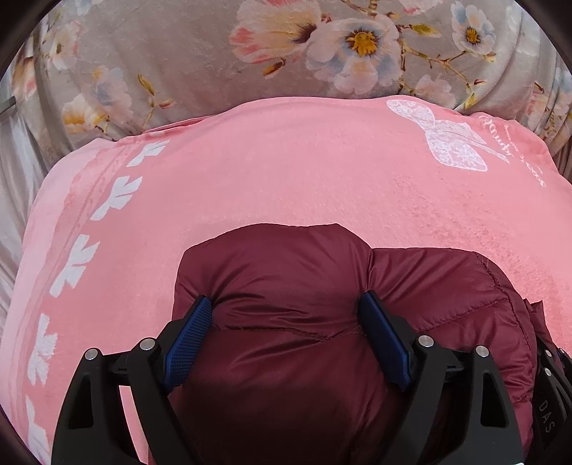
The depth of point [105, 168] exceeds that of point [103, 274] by 6.2 inches.
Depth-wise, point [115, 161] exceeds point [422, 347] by 12.1 inches.
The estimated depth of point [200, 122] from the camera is 17.1 inches.
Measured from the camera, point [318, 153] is 10.8 inches away.
